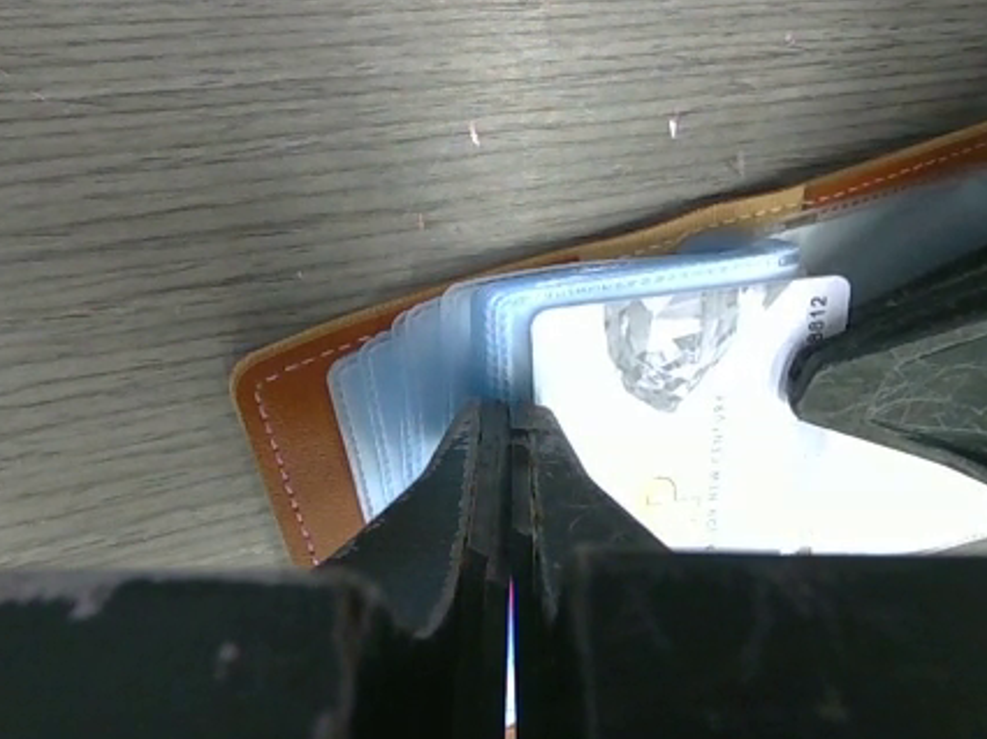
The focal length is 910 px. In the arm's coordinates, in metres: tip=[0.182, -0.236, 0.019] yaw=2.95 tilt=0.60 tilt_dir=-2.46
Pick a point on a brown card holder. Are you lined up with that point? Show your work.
Brown card holder: pixel (279, 385)
Going straight down, the gripper lands at: (487, 399)
Error right in the picture ≈ -0.034 m
Error up in the picture ≈ 0.012 m
Picture right, in the arm's axes = (cos(yaw), sin(yaw)) = (cos(2.95), sin(2.95)) = (-0.982, 0.190)
Picture up, in the arm's axes = (-sin(yaw), cos(yaw)) = (-0.190, -0.982)
Move = error right × picture right + error up × picture up = -0.034 × (-0.982, 0.190) + 0.012 × (-0.190, -0.982) = (0.031, -0.018) m
Target = tip + move = (0.182, -0.236) + (0.031, -0.018) = (0.213, -0.254) m
Length of the move = √(0.031² + (-0.018)²) = 0.036 m
Lined up (within 0.02 m)? 0.036 ≥ 0.02, so no
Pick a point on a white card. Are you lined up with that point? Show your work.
White card: pixel (666, 388)
Going straight down, the gripper lands at: (487, 399)
Error right in the picture ≈ 0.028 m
Error up in the picture ≈ 0.003 m
Picture right, in the arm's axes = (cos(yaw), sin(yaw)) = (cos(2.95), sin(2.95)) = (-0.982, 0.190)
Picture up, in the arm's axes = (-sin(yaw), cos(yaw)) = (-0.190, -0.982)
Move = error right × picture right + error up × picture up = 0.028 × (-0.982, 0.190) + 0.003 × (-0.190, -0.982) = (-0.028, 0.002) m
Target = tip + move = (0.182, -0.236) + (-0.028, 0.002) = (0.154, -0.234) m
Length of the move = √((-0.028)² + 0.002²) = 0.028 m
Lined up (within 0.02 m)? 0.028 ≥ 0.02, so no
